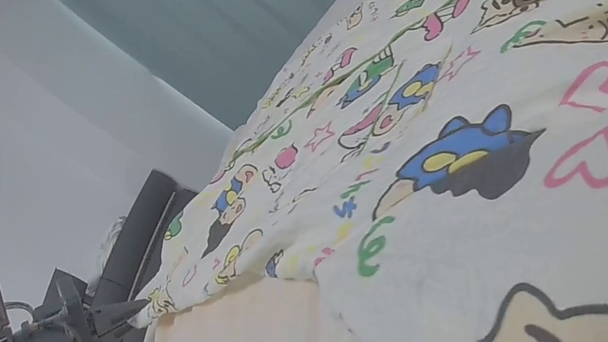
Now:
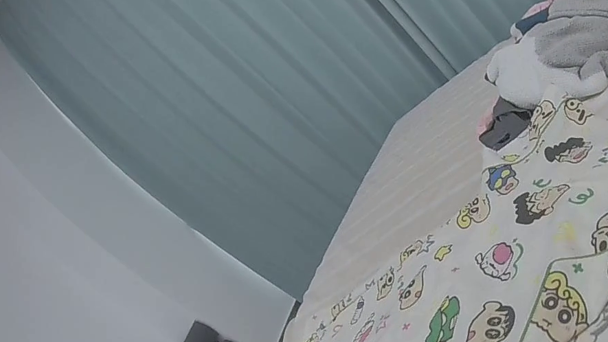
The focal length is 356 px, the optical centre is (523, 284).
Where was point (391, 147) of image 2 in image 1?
out of view
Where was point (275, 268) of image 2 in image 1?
[239, 116]
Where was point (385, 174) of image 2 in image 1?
out of view
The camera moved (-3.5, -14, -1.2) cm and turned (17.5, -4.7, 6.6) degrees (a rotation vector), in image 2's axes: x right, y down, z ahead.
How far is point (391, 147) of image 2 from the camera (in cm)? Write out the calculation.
Match in image 1: out of view, so can't triangulate
Depth ≈ 102.7 cm
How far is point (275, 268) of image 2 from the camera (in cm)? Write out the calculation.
Match in image 1: (239, 116)
Lens distortion: too large to triangulate
Depth ≈ 190.6 cm
